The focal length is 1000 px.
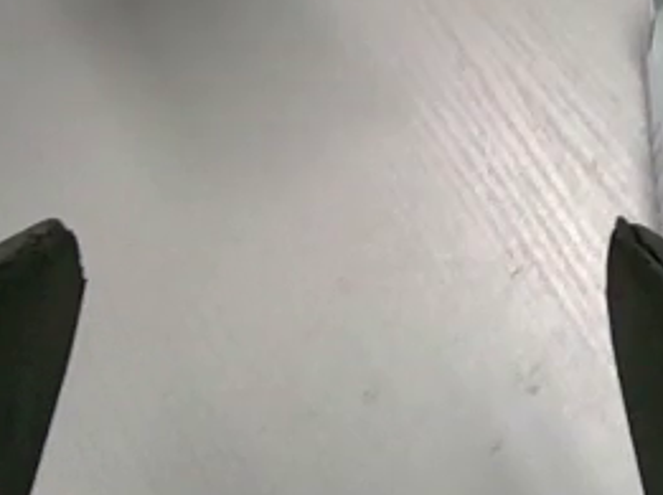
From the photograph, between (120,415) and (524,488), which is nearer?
(524,488)

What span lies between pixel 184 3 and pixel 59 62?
5.7 centimetres

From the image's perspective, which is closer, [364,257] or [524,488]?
[524,488]

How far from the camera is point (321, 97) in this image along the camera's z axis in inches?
15.12

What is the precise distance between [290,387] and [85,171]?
0.395 ft

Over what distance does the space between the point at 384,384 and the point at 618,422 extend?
0.08 meters

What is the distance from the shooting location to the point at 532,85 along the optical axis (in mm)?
367

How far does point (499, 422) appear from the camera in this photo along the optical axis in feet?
1.14

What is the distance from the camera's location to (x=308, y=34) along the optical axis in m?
0.39

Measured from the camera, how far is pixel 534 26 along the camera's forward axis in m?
0.37

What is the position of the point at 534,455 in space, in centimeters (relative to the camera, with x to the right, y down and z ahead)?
(6.9, 7.0, 34.2)

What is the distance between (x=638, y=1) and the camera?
36.4 centimetres

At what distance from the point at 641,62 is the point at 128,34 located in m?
0.20

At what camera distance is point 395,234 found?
367 mm

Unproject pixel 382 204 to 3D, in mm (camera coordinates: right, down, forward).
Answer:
(19, -17, 371)

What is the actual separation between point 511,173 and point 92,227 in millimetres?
163

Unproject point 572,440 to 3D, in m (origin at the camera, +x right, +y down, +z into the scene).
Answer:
(0.082, 0.065, 0.340)

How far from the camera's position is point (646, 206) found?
35.0 cm

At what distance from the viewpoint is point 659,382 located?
4.94 inches
